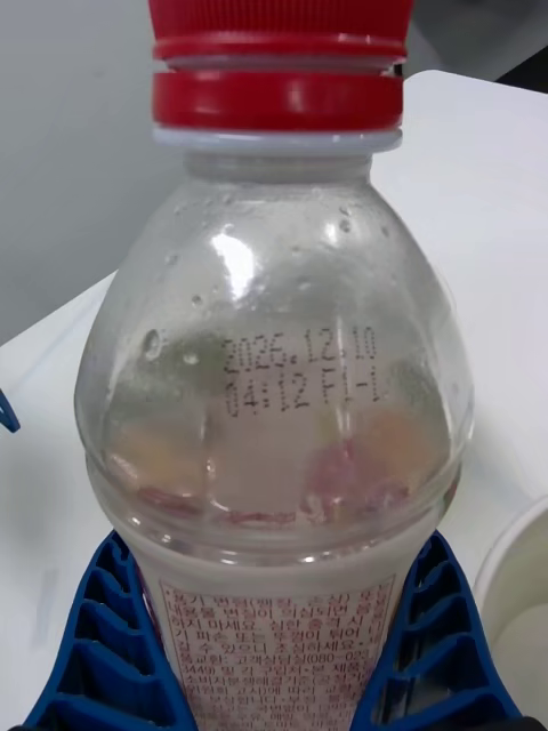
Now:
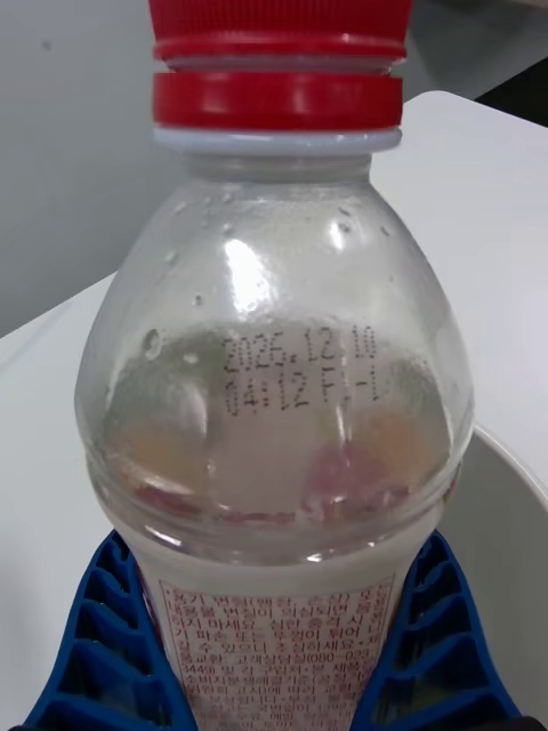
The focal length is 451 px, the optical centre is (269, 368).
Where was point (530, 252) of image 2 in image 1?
[501, 186]
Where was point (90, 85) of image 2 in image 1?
[135, 102]
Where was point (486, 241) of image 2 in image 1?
[465, 181]
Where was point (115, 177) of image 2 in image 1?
[158, 181]
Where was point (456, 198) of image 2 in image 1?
[441, 152]
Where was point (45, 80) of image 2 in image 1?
[98, 101]
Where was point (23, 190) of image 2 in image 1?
[82, 196]
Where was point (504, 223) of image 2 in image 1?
[480, 166]
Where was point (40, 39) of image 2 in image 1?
[94, 68]
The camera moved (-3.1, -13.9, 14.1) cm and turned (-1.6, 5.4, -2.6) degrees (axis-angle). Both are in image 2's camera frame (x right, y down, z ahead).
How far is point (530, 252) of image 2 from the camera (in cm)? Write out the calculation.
In image 1: (501, 186)
Lens distortion: small
Without the rotation = (501, 186) rotated by (1.6, -5.4, 2.6) degrees = (460, 189)
Shift in x = 460 - 530 = -70 px
Pixels from centre = 460 - 269 = 191 px
Depth = (focal length · move right - pixels from centre · move ahead) / shift = (451 · (-3.1) - 191 · 14.1) / (-70) = (-1398.1 - 2693.1) / (-70) = -4091.2 / (-70) = 58.4 cm
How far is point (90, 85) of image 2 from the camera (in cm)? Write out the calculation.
In image 1: (135, 102)
Lens distortion: too large to triangulate
Depth by eye ≈ 125.4 cm
